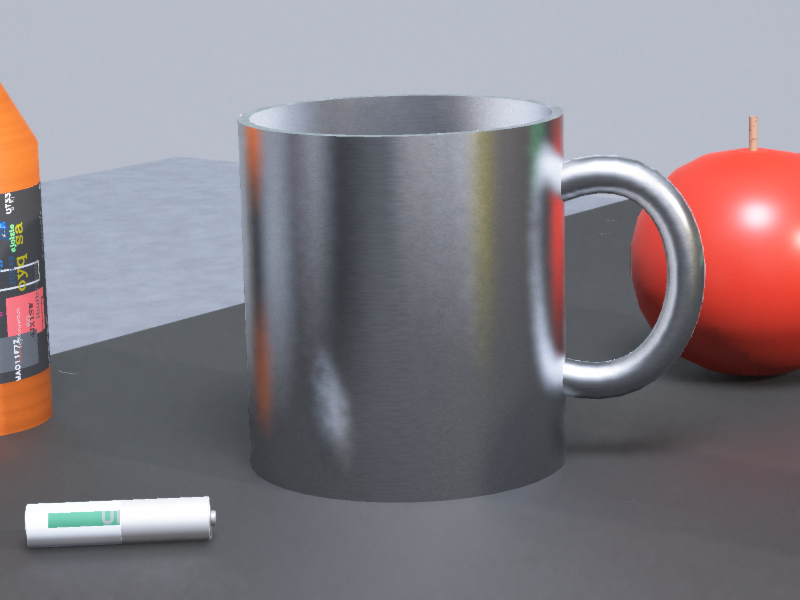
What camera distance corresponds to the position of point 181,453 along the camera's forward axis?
646 mm

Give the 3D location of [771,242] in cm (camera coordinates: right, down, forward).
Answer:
(10.7, -1.7, 68.0)

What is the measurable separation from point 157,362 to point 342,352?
0.175 meters

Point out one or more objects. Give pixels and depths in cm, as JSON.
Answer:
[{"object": "battery", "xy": [118, 522], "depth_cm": 56.2}]

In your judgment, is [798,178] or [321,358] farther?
[798,178]

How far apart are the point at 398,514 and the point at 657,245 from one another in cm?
15.3

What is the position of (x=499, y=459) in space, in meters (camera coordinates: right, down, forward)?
(0.025, 0.041, 0.600)

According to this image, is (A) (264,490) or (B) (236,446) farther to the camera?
(B) (236,446)

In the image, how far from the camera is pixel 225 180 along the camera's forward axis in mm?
6505

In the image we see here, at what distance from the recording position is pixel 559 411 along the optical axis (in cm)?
61.9

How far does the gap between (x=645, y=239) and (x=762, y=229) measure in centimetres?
3.9

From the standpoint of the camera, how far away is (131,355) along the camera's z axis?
76.4cm

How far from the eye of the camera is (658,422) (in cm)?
66.6

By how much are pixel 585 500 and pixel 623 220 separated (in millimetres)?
406

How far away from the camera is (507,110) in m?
0.645

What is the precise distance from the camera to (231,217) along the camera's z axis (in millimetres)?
5912

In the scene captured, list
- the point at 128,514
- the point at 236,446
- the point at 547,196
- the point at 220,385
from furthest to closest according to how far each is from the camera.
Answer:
the point at 220,385, the point at 236,446, the point at 547,196, the point at 128,514

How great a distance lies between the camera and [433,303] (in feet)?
1.921
